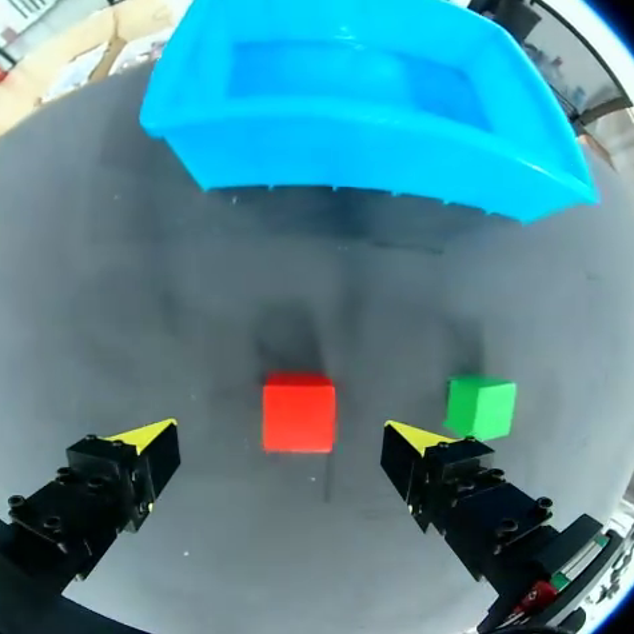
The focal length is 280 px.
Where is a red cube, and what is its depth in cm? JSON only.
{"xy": [299, 402], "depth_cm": 11.3}
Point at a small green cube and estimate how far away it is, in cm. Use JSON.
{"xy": [479, 409], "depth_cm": 11.1}
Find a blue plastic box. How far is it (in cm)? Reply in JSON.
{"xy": [397, 94], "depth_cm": 13.7}
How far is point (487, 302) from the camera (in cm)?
13.8
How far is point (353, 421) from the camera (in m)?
0.14
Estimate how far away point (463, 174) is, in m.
0.10
